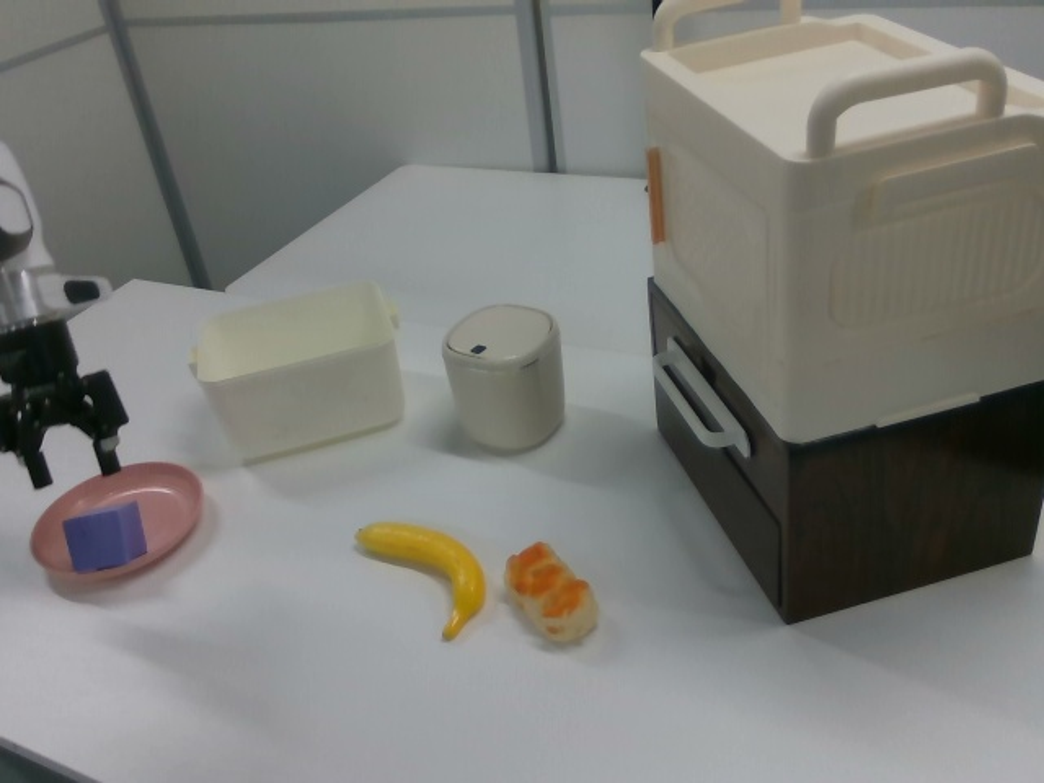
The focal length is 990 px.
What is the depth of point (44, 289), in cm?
97.8
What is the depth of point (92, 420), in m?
1.017
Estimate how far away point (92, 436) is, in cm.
99.9
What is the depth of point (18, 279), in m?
0.964
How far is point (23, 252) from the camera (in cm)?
96.7
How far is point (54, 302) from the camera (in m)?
0.985
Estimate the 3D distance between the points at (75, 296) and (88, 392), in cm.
9.9
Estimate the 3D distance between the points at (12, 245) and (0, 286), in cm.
6.3
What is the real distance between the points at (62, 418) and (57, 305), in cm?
11.3
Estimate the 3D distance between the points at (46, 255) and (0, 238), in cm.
10.2
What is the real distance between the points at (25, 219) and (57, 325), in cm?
11.4
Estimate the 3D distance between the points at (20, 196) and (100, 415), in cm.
22.2
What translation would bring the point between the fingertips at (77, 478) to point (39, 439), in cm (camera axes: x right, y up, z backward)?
-4.5, 4.0, -1.2
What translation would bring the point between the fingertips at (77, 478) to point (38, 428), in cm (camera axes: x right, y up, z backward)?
-4.2, 5.3, -0.2
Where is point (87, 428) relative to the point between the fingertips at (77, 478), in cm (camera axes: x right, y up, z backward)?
2.5, 5.4, 3.5
